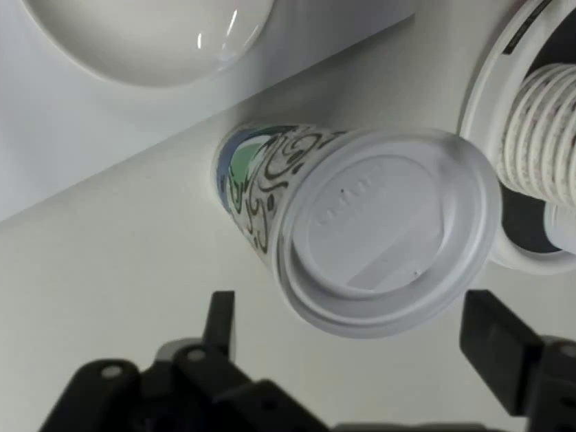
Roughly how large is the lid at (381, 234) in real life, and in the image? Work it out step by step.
Physical span ≈ 8.7 cm
Edges: (280, 234), (495, 234)
Apparent span = 495 - 280 = 215 px
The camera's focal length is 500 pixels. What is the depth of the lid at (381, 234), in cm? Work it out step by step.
Distance = focal length * physical span / apparent span = 500 * 8.7 / 215 = 20.2 cm
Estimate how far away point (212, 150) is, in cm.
28.3
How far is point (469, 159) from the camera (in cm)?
18.9
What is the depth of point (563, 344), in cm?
12.3
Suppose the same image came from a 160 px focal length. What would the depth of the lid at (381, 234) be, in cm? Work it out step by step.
Distance = focal length * physical span / apparent span = 160 * 8.7 / 215 = 6.5 cm
